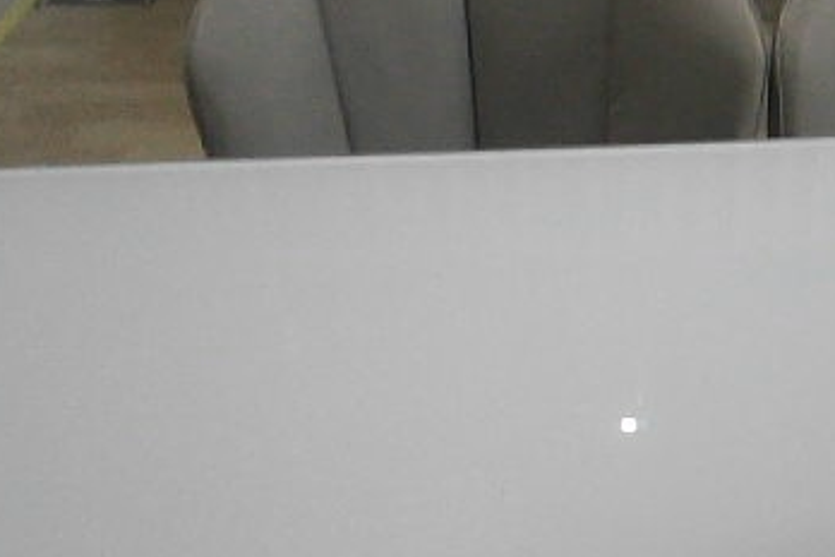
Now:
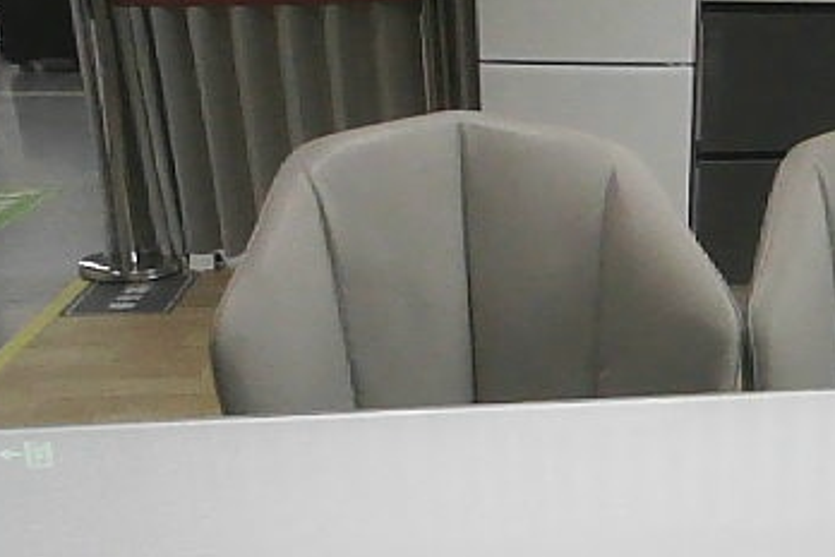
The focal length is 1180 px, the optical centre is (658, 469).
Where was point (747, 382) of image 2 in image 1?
[772, 114]
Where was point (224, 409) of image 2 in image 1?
[202, 136]
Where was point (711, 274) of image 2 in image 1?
out of view
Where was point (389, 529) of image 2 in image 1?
[384, 298]
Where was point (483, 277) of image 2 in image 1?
out of view
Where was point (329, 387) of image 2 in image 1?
[317, 119]
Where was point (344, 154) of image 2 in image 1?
out of view
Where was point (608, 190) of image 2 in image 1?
out of view
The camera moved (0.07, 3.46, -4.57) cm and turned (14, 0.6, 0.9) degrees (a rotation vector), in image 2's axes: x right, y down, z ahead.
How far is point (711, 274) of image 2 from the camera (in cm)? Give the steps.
In image 1: out of view, so can't triangulate
Depth ~ 111.0 cm
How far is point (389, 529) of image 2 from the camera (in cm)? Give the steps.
In image 1: (384, 298)
Lens distortion: small
Without the rotation = (384, 298) rotated by (-14, -0.6, -0.9) degrees = (372, 592)
Shift in y = 592 - 529 = 63 px
Pixels from centre = 592 - 469 = 123 px
Depth = (focal length * move down - pixels from centre * move ahead) / shift = (1180 * 3.46 - 123 * (-4.57)) / 63 = (4082.8 - (-562.11)) / 63 = 4644.91 / 63 = 73.7 cm
